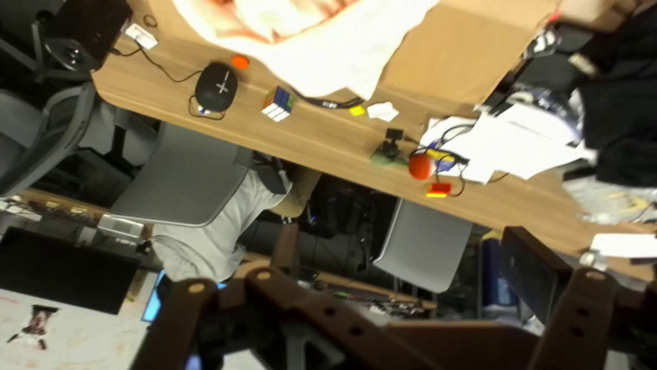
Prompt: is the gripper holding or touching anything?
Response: No, the gripper doesn't appear to be holding or touching anything.

Prompt: Pixel 215,19 is it farther from camera than pixel 361,198?
Response: no

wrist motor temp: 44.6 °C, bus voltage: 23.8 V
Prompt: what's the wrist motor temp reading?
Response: The wrist motor temp is 44.6 °C.

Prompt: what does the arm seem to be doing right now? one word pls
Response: Idling

Prompt: Distance from camera: which is greater, the crumpled peach cloth seen at 328,51 or pixel 395,329?
Response: the crumpled peach cloth seen at 328,51

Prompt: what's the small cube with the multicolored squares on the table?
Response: It's a Rubik's cube.

Prompt: What distance separates pixel 49,199 from the camera?
Response: around 224.5 centimeters

